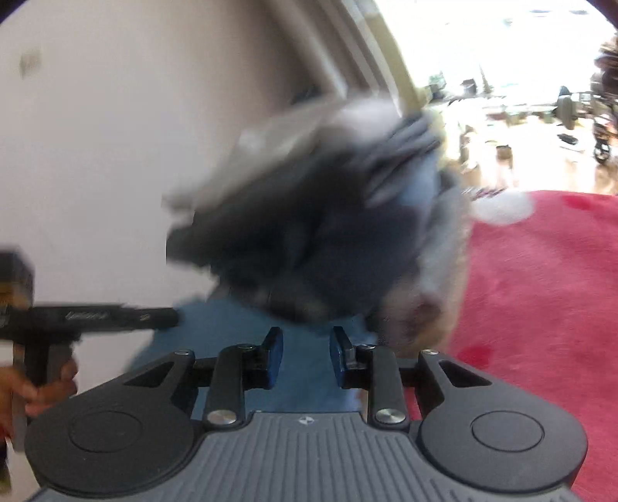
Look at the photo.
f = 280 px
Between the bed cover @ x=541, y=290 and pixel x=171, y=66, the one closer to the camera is the bed cover @ x=541, y=290.
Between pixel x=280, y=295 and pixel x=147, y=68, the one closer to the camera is pixel x=280, y=295.
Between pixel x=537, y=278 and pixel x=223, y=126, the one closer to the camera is pixel x=537, y=278.
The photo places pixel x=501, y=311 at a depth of 21.6 cm.
